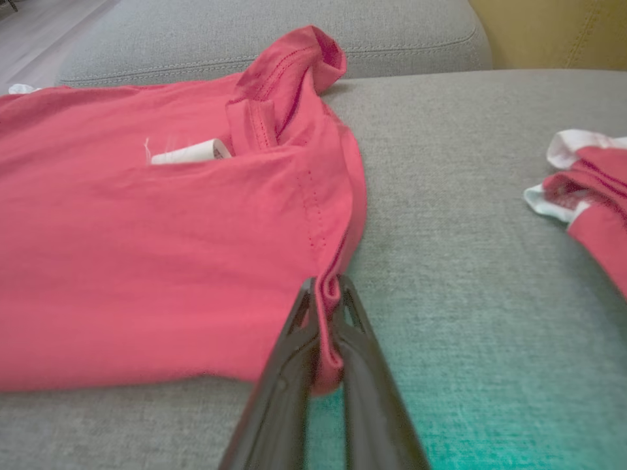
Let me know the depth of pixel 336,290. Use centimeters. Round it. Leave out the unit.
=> 10
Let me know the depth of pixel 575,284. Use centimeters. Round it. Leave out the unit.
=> 10
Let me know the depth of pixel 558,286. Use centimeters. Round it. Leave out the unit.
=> 10
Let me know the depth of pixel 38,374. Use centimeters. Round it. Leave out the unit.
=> 10
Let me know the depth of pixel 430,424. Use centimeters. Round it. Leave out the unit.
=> 8
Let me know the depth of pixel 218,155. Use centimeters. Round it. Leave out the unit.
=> 14
